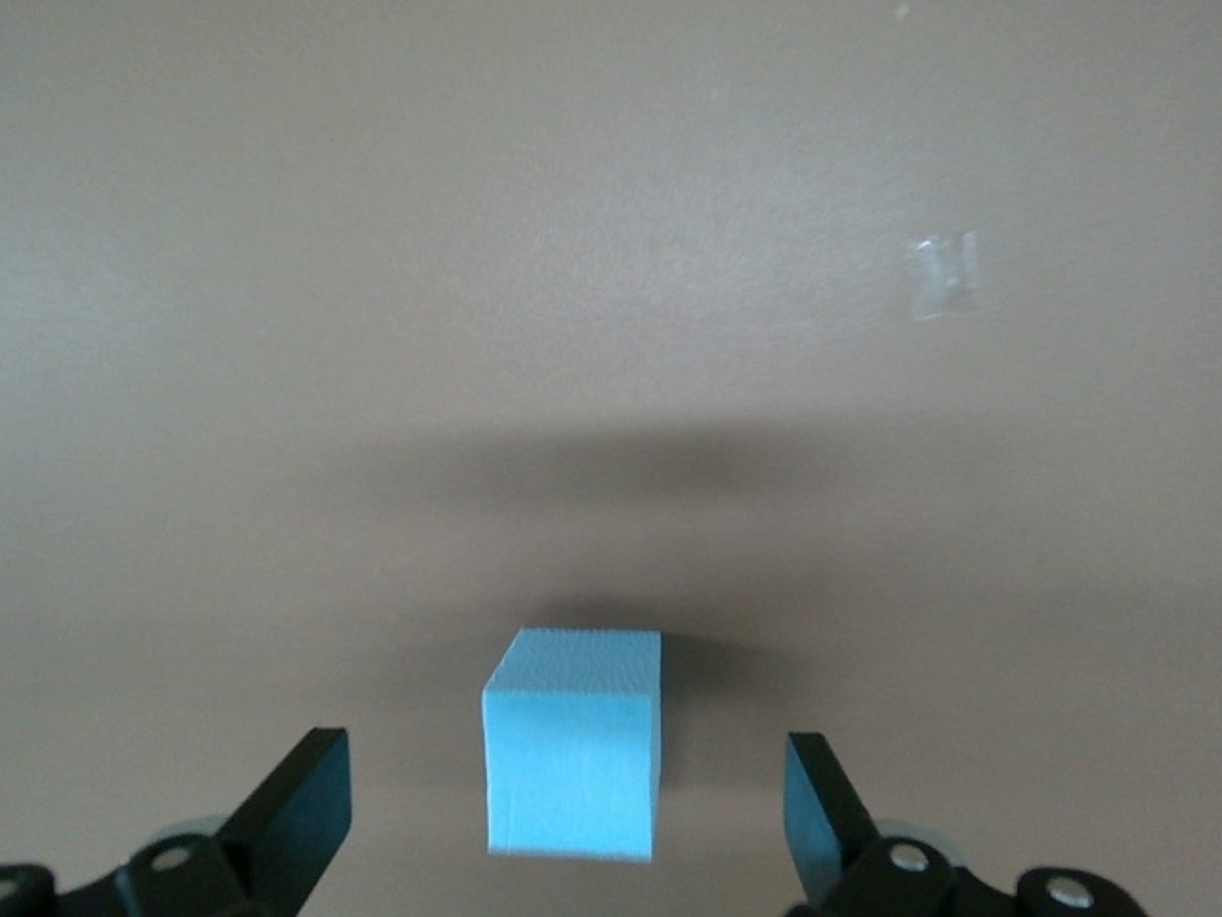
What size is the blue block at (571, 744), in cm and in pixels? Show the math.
True size ≈ 8.0 cm
Edges: (571, 631), (571, 854)
Size in the image = 854 - 631 = 223 px
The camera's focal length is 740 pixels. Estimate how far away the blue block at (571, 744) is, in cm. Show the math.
Distance from the camera = focal length · true size / size in the image = 740 · 8.0 / 223 = 26.5 cm
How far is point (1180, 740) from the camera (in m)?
0.291
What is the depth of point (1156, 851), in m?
0.301
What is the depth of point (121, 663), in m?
0.334
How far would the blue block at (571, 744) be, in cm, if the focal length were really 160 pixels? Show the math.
Distance from the camera = focal length · true size / size in the image = 160 · 8.0 / 223 = 5.7 cm
